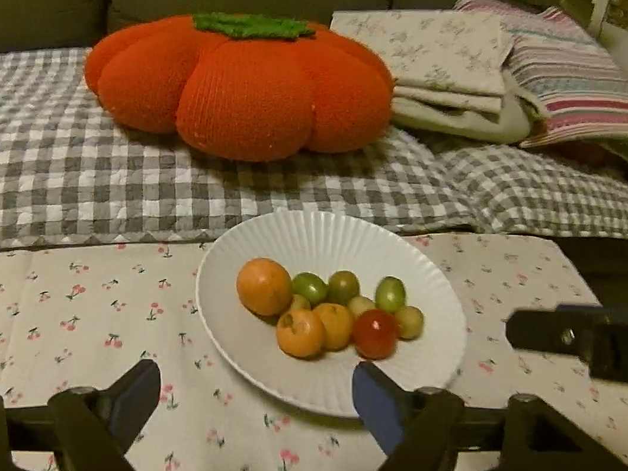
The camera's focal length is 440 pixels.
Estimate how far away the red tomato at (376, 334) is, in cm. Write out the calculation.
Physical size ≈ 3.5 cm
Edge pixels: (351, 334), (397, 334)
Apparent size = 397 - 351 = 46 px
Depth = focal length * physical size / apparent size = 440 * 3.5 / 46 = 33.5 cm
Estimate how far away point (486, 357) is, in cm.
35.1
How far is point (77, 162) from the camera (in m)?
0.40
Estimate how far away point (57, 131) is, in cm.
42.4
